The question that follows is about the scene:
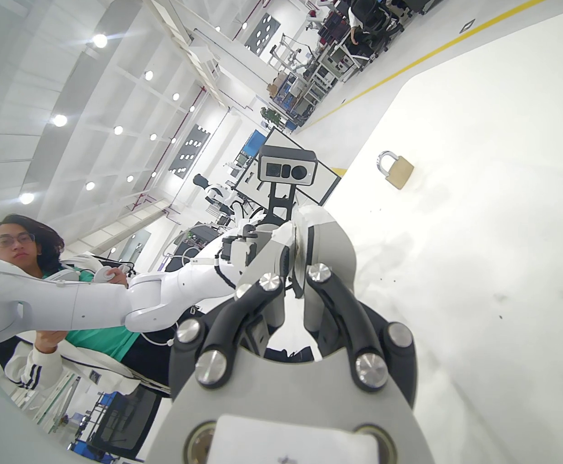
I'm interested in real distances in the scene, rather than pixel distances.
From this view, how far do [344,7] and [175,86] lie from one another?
404.9cm

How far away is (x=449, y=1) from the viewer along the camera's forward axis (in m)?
2.202

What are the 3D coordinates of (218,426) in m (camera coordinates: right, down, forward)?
(-0.014, 0.042, 0.048)

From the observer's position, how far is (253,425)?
0.160 ft

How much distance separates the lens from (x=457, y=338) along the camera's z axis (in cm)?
18.5

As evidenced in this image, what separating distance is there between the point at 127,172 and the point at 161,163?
36.69 inches

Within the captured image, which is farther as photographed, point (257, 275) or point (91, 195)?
point (91, 195)

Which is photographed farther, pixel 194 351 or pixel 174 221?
pixel 174 221

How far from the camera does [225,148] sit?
596.9 centimetres

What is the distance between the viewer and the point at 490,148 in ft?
0.781

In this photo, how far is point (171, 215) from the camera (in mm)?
6217

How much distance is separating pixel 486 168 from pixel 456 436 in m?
0.265

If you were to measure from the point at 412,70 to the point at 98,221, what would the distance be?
7.046 meters

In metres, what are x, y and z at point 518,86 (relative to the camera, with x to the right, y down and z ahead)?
(0.304, -0.185, 0.235)

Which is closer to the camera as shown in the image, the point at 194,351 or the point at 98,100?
the point at 194,351

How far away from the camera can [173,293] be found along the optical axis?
1.490 feet

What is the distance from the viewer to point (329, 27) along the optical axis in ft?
11.964
